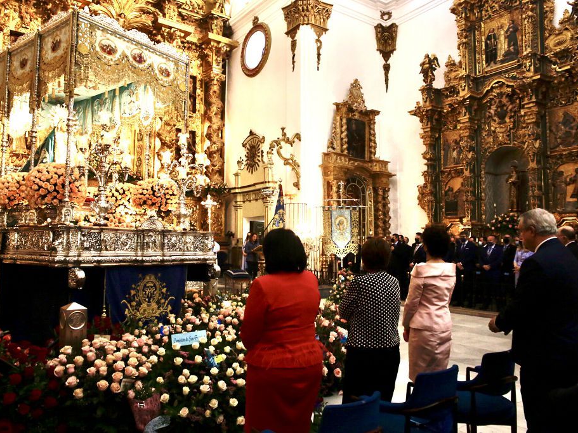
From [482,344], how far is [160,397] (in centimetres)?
551

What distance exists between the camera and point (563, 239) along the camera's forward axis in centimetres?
589

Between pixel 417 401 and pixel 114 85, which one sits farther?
pixel 114 85

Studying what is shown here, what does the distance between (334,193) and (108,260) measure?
34.1 ft

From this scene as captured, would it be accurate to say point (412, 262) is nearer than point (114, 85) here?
No

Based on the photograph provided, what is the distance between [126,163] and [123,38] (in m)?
5.27

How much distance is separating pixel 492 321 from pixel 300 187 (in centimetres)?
1209

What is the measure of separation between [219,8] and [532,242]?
57.7 ft

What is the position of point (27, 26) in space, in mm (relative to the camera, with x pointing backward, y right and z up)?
(-14457, -8082, 5884)

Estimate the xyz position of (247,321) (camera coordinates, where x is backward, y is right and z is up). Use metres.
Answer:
(-2.53, -0.22, -0.57)

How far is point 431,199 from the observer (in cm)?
1573

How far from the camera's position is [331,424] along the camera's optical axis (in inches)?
91.6

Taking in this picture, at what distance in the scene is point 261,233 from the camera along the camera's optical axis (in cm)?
1635

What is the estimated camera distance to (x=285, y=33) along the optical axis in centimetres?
1586

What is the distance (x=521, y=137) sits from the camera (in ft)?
45.0

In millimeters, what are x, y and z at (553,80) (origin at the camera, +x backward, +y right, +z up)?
(-13074, 7277, 3753)

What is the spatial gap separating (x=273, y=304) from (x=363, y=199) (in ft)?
47.5

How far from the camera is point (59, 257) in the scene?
530cm

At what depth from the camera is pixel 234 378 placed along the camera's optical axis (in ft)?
12.9

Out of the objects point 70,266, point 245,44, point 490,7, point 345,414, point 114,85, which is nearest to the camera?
point 345,414

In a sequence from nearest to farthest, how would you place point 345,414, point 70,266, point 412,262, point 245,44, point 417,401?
point 345,414 → point 417,401 → point 70,266 → point 412,262 → point 245,44

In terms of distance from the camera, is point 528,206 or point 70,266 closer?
point 70,266

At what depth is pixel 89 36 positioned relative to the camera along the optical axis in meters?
6.47
